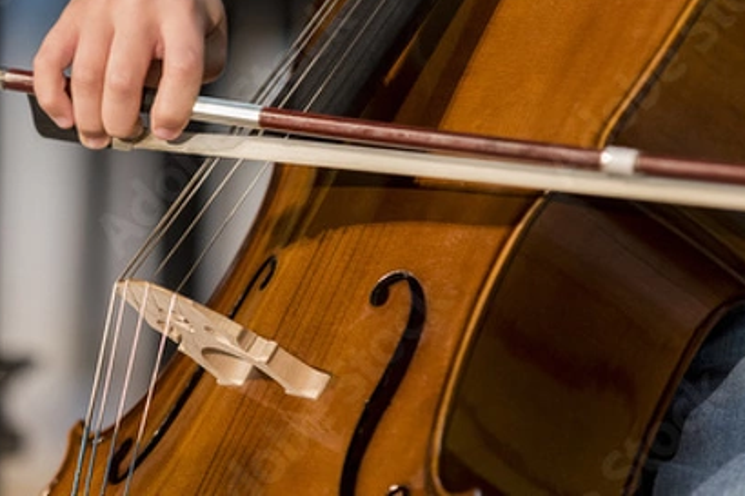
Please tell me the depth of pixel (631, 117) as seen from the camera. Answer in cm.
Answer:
Around 82.9 centimeters.
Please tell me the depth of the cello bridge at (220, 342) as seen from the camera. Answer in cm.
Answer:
Around 83.9 centimeters.
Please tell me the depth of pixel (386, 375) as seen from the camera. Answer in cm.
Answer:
Around 81.0 centimeters.
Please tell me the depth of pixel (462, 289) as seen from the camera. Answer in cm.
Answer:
Around 81.1 centimeters.
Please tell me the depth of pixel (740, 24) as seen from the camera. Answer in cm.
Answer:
Around 87.1 centimeters.
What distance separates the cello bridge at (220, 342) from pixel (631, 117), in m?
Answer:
Around 0.200 meters.
